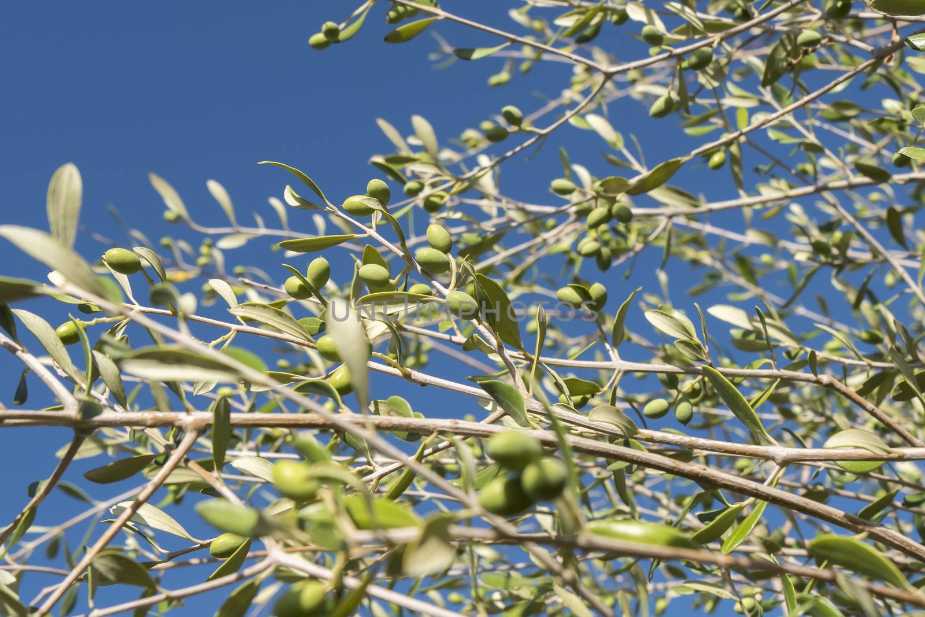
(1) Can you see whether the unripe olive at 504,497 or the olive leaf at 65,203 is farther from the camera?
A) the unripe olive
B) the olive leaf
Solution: B)
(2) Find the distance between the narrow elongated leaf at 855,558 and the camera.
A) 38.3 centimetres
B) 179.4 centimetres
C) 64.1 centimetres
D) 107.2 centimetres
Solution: A)
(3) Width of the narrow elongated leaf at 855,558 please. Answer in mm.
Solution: 12 millimetres
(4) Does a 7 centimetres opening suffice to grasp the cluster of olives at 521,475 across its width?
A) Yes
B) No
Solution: A)
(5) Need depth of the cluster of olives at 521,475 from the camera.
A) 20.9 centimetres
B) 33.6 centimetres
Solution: B)
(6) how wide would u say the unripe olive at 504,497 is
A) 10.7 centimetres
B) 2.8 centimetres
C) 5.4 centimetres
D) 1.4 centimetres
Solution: D)
